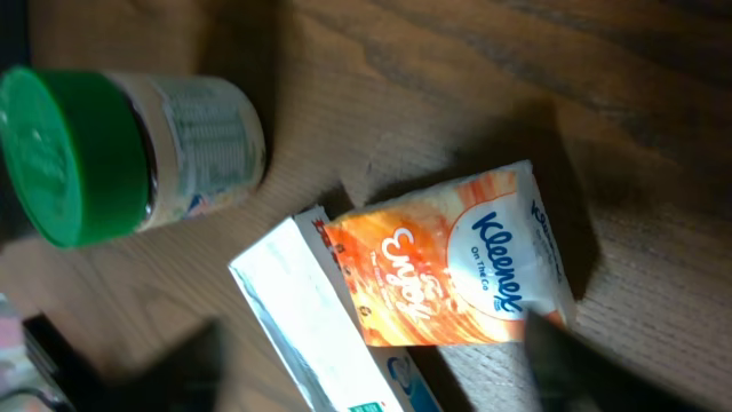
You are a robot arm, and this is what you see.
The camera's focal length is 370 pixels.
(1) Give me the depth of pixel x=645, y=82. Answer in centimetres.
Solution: Maybe 10.1 cm.
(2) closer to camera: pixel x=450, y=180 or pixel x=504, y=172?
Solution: Should be pixel x=504, y=172.
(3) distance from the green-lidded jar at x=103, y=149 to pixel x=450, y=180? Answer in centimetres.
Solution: I get 12.3 cm.
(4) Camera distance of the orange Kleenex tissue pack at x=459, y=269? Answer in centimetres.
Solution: Roughly 11.0 cm.
